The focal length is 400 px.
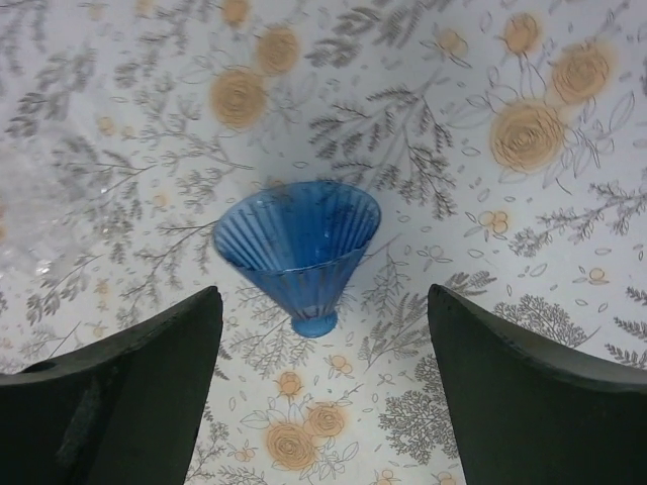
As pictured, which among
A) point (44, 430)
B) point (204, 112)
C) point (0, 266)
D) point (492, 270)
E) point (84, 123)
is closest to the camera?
point (44, 430)

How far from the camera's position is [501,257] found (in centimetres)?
24.5

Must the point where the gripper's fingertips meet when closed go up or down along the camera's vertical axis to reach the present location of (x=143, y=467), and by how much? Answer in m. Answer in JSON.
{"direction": "down", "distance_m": 0.029}

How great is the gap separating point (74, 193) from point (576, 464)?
35.2cm

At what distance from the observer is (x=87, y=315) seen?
1.097ft

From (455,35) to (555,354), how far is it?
0.20 metres

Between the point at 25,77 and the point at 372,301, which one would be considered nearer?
the point at 372,301

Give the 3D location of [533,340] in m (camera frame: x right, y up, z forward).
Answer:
(0.048, -0.022, 0.092)

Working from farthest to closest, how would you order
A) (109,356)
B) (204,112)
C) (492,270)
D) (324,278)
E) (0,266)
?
(0,266)
(204,112)
(492,270)
(324,278)
(109,356)

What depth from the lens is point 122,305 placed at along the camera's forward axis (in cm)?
32.3

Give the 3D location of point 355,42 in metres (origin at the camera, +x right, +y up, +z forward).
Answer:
(0.017, 0.124, 0.238)

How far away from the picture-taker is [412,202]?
0.25 meters

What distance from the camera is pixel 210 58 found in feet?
0.86

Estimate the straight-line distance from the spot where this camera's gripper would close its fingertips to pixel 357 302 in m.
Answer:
0.13

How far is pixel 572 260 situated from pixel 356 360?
0.506 feet

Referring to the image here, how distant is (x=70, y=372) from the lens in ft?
0.23

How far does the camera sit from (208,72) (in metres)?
0.26

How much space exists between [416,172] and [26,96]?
300 millimetres

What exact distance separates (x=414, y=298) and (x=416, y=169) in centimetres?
8.5

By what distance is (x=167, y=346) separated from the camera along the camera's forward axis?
0.10 meters

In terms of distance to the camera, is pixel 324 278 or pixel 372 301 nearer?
pixel 324 278

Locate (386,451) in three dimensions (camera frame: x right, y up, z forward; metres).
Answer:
(0.044, -0.153, 0.295)

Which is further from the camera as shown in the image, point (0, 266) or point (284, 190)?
point (0, 266)

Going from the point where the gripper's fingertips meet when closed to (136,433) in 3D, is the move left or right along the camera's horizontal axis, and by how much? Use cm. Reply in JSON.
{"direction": "left", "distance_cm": 3.9}

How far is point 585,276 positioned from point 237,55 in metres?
0.26

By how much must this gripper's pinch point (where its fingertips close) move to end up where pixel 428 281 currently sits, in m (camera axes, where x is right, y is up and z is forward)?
(0.068, -0.003, 0.110)

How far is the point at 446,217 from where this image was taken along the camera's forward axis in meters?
0.25
